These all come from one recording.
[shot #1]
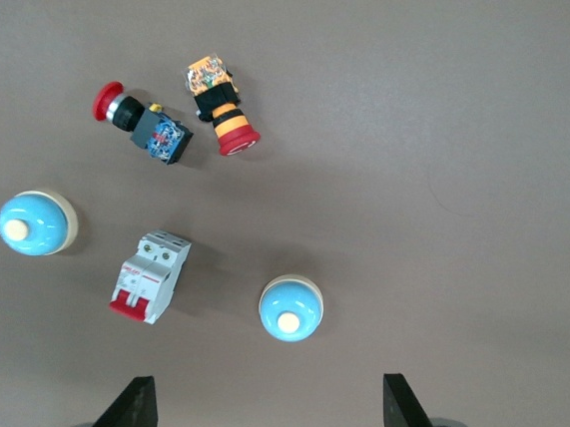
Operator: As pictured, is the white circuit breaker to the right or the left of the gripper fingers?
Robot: left
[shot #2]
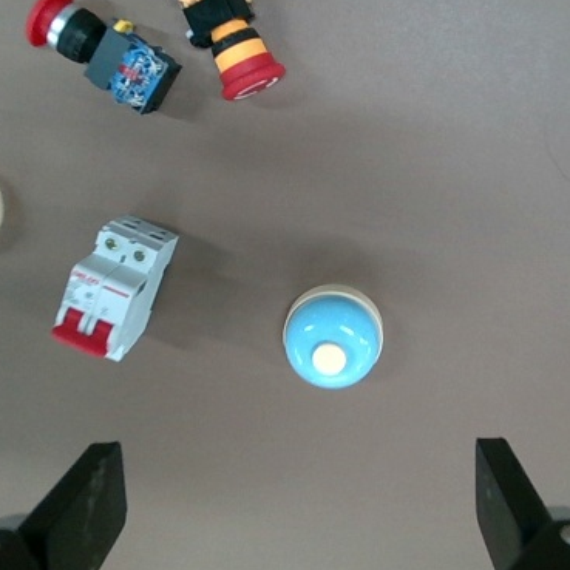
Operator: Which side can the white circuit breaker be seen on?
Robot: left
